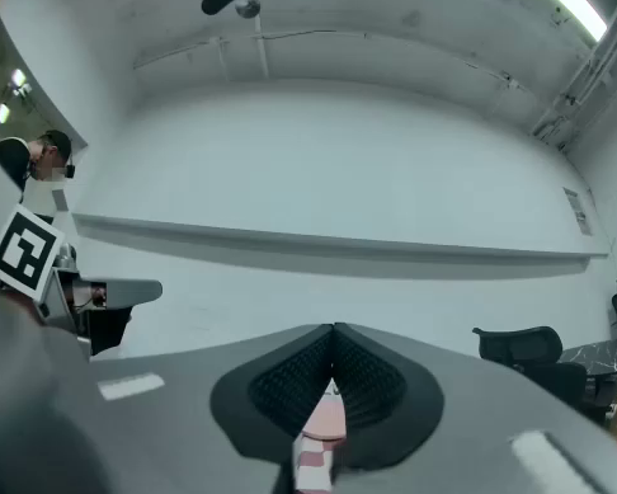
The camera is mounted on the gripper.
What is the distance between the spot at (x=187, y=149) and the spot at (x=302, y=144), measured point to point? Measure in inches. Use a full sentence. The distance from the spot at (x=187, y=149) to the spot at (x=302, y=144) is 34.1 inches.
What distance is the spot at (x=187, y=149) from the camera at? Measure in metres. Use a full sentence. The spot at (x=187, y=149) has a depth from the camera of 1.202 metres.
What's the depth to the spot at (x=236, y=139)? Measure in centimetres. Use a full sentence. From the viewpoint of this photo, the spot at (x=236, y=139) is 118.2 centimetres away.
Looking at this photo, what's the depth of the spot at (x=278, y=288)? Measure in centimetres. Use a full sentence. From the lens, the spot at (x=278, y=288) is about 98.5 centimetres away.
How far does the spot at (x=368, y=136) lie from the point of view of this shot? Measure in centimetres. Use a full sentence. Measured from the camera, the spot at (x=368, y=136) is 110.6 centimetres away.
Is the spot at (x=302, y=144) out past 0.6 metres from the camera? Yes.
